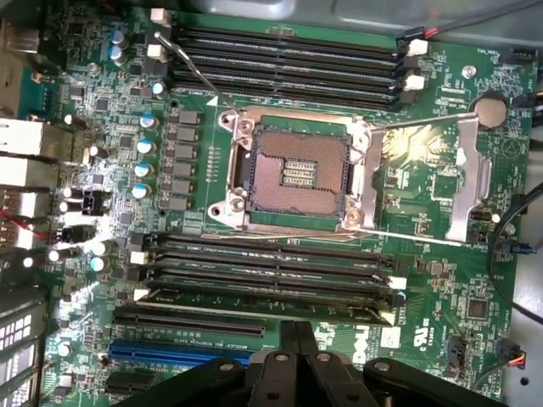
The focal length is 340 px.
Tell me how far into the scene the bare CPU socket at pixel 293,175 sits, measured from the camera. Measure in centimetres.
It's about 20.7 centimetres away.

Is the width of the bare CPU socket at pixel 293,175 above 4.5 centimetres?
Yes

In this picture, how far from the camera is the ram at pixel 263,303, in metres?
0.191 metres, roughly.

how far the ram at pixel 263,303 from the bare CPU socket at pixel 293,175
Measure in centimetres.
Roughly 7.9 centimetres.

